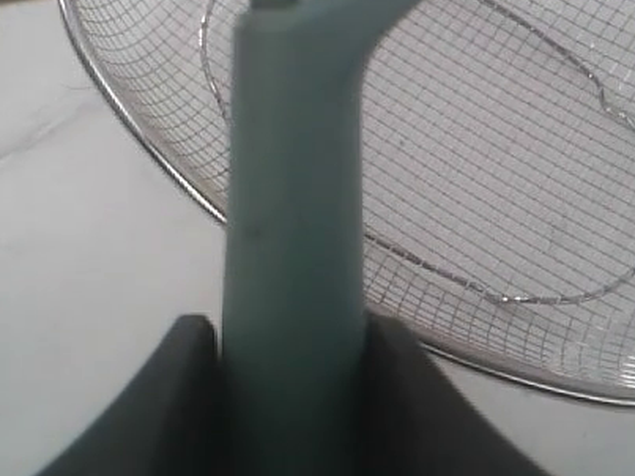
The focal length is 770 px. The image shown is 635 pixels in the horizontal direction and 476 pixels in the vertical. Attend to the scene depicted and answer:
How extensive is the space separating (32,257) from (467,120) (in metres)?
0.189

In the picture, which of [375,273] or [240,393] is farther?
[375,273]

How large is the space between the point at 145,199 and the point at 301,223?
0.734 ft

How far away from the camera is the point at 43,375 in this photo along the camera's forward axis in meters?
0.288

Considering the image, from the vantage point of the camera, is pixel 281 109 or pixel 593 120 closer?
pixel 281 109

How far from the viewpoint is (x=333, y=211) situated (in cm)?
10.1

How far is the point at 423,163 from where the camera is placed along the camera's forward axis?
0.328 m

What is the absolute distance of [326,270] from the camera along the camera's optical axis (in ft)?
0.329

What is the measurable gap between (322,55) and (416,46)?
0.258 m

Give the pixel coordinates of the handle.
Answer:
(295, 221)

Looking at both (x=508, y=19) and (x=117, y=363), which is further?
(x=508, y=19)

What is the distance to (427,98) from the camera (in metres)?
0.338

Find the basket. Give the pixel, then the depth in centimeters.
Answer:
(539,380), 23.9 centimeters

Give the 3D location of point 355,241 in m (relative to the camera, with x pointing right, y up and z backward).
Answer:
(0.005, 0.000, -0.104)

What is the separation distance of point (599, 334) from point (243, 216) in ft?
0.769

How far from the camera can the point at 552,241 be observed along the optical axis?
1.056 ft

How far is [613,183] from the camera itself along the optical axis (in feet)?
1.093

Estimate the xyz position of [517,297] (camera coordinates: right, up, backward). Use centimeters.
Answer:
(7.8, -2.3, -31.1)

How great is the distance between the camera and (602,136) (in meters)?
0.340
